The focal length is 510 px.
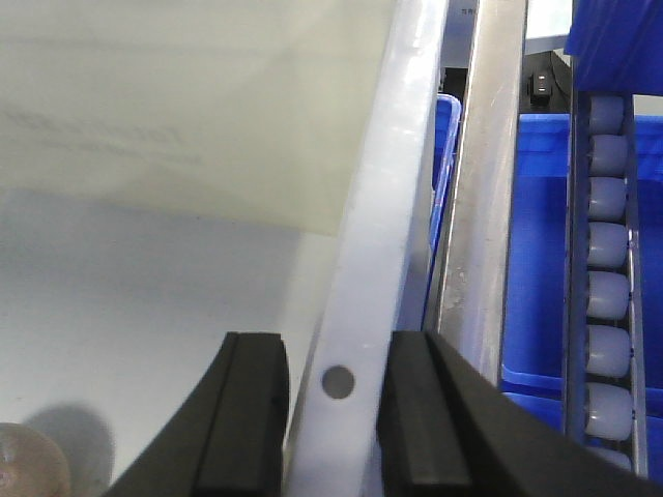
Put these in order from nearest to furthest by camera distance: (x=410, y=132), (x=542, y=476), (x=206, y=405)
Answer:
(x=542, y=476)
(x=206, y=405)
(x=410, y=132)

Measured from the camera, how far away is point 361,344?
0.313 feet

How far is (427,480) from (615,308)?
0.29 m

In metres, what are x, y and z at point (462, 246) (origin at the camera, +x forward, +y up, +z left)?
(0.315, -0.009, -0.081)

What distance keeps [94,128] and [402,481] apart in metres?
0.29

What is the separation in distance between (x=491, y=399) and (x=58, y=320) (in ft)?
1.11

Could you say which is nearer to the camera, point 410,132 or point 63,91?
point 410,132

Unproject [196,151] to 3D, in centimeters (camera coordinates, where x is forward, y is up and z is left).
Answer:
(30.2, 4.8, 7.8)

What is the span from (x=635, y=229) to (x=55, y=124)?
374 mm

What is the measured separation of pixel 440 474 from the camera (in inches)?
2.92

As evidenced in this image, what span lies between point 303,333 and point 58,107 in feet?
0.64

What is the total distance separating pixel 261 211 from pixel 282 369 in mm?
252

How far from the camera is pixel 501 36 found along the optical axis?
0.38 m

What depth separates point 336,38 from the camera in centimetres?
20.5

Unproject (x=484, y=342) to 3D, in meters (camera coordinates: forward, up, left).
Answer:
(0.281, -0.060, -0.084)

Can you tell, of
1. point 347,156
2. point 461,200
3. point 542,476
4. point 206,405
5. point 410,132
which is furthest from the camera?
point 461,200

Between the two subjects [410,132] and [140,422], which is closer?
[410,132]

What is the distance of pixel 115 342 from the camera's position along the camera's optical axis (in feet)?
1.10

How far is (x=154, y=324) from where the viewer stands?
0.34m

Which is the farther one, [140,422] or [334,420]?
[140,422]

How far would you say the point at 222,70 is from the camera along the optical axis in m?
0.24

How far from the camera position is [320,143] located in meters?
0.26

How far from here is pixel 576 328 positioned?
1.044ft
